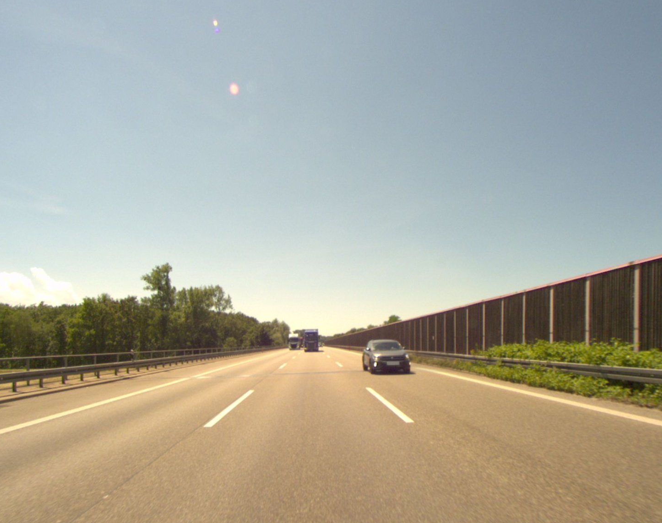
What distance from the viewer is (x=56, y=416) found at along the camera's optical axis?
9307mm

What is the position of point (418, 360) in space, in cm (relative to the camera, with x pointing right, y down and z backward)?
(607, 707, -2902)

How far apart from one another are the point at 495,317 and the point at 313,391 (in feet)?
36.3

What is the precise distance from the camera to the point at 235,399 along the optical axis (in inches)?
459

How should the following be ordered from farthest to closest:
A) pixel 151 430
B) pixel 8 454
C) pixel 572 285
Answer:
pixel 572 285, pixel 151 430, pixel 8 454

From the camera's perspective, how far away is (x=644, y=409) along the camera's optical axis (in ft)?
27.1

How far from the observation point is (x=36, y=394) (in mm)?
12750

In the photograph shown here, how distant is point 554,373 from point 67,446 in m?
12.3

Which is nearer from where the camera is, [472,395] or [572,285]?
[472,395]

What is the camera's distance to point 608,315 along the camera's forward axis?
12721mm

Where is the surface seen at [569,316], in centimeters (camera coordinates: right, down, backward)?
(804, 196, -1457)

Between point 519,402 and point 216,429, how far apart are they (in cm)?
726

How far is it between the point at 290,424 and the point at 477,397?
571 centimetres

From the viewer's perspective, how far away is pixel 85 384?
15730 millimetres

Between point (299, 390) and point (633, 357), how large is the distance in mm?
9242

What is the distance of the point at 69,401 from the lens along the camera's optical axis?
11.9 m

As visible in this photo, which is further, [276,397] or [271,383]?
[271,383]

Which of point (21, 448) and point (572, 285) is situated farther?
point (572, 285)

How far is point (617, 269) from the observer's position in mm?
12543

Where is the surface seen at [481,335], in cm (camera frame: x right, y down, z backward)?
(768, 392, -2173)

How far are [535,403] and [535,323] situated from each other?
7.52 m

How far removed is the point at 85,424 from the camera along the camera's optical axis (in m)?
8.20

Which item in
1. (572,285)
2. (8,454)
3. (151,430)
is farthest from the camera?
(572,285)
